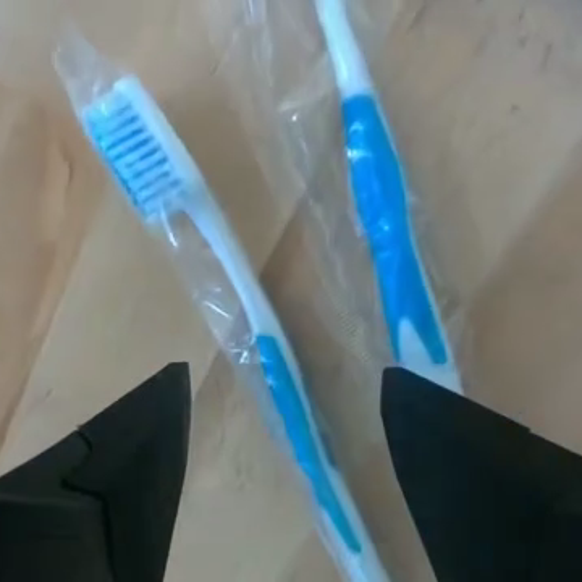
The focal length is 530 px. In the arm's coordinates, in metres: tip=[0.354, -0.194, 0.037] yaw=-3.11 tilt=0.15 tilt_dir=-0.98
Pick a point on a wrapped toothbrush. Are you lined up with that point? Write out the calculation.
Wrapped toothbrush: at (209, 306)
Going straight down, the gripper lands at: (287, 357)
Gap right in the image: about -0.020 m
Gap up in the image: about 0.012 m
Image right, in the arm's axes = (cos(yaw), sin(yaw)) = (cos(-3.11), sin(-3.11)) = (-1.000, -0.032)
Image up, in the arm's axes = (-sin(yaw), cos(yaw)) = (0.032, -1.000)
Move = gap right * image right + gap up * image up = -0.020 * (-1.000, -0.032) + 0.012 * (0.032, -1.000) = (0.020, -0.011) m
Goal = tip + move = (0.354, -0.194) + (0.020, -0.011) = (0.374, -0.205) m
Length of the move = sqrt(0.020^2 + (-0.011)^2) = 0.023 m
Lined up (within 0.02 m)? 0.023 >= 0.02, so no
